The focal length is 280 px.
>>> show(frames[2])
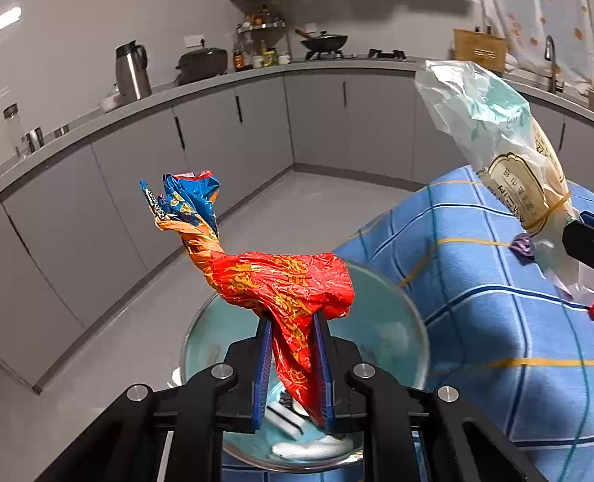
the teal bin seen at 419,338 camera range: 21.5 centimeters.
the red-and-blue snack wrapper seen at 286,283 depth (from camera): 12.3 centimeters.
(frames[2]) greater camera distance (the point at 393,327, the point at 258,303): The point at 393,327.
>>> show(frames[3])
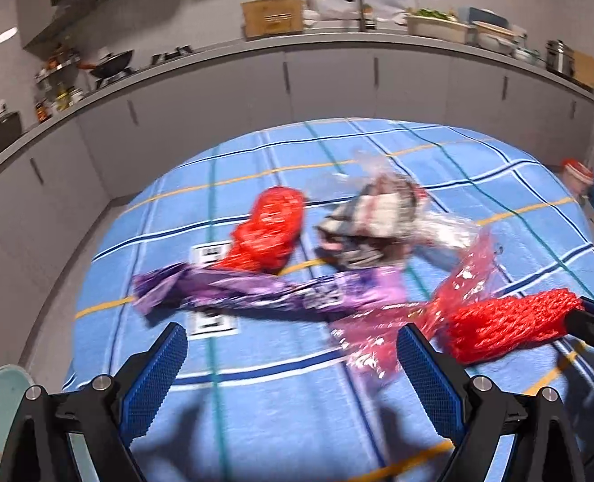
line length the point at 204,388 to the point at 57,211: 153.3 centimeters.
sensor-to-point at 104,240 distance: 27.9 centimeters.
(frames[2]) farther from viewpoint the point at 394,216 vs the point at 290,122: The point at 290,122.
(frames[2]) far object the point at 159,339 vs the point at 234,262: The point at 159,339.
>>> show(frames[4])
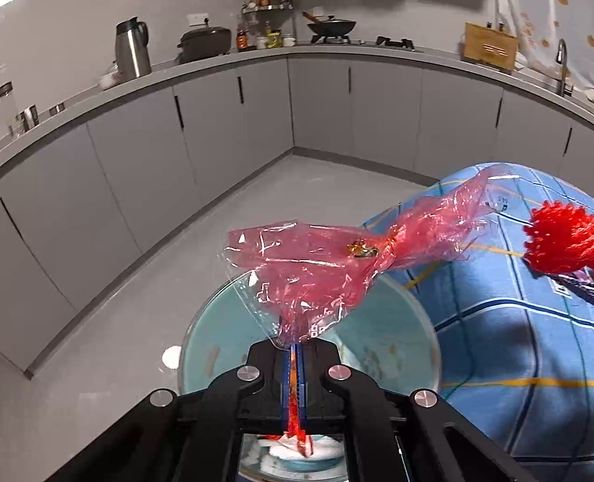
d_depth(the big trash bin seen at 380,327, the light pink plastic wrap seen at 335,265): 18.6 centimeters.
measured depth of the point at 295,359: 8.7 centimeters.
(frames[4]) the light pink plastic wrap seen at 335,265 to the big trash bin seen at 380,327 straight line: 22.1 centimeters.
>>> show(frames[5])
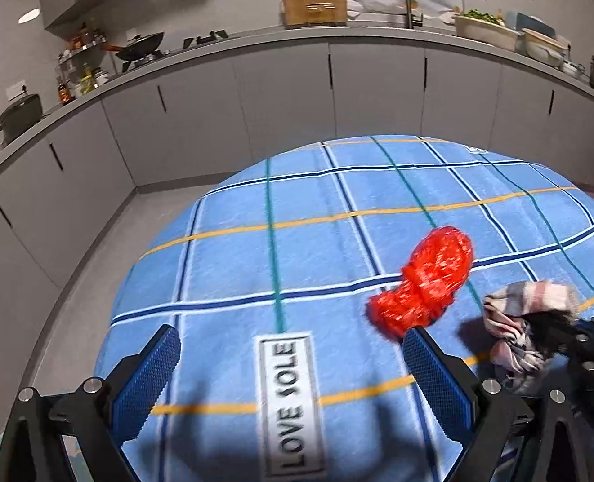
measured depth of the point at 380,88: 108.0 centimeters.
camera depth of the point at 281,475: 11.2 centimeters.
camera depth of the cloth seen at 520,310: 11.7 centimeters.
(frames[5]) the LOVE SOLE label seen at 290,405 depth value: 14.5 centimeters.
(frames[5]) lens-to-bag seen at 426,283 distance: 16.3 centimeters.
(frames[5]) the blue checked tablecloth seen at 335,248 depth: 23.6 centimeters.
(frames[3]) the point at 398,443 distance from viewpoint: 11.1 centimeters.
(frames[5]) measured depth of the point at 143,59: 117.5 centimeters.
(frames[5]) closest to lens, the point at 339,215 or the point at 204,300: The point at 204,300.
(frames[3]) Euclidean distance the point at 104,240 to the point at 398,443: 35.1 centimeters.
